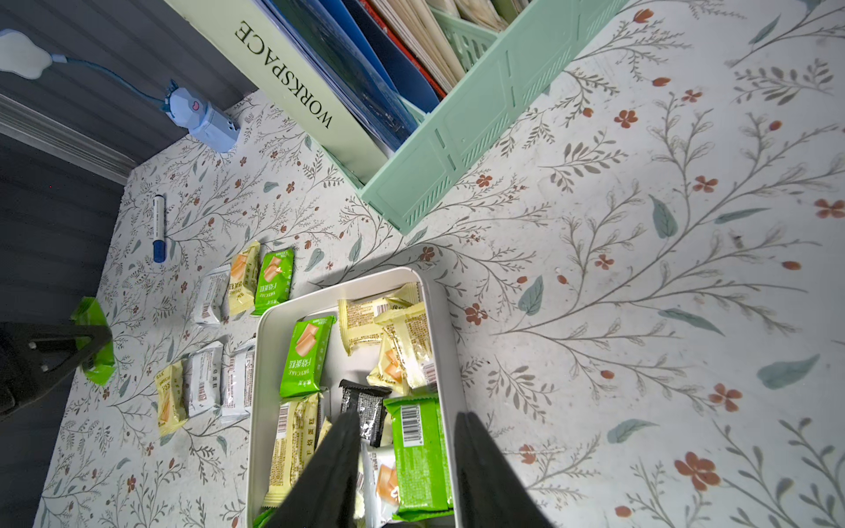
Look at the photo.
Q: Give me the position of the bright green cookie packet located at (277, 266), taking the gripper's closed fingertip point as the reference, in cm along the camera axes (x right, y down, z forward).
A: (-17.0, -4.1, 28.7)
